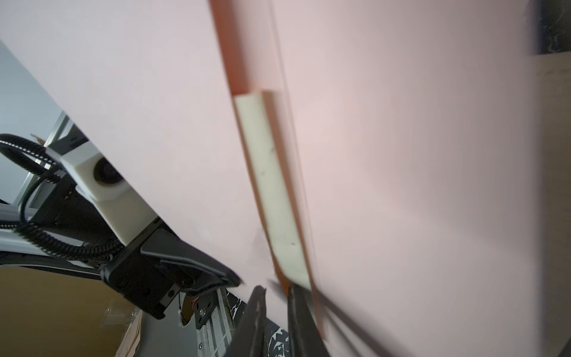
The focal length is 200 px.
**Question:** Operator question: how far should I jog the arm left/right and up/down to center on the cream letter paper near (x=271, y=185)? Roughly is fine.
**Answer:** 0.00m left and 0.06m up

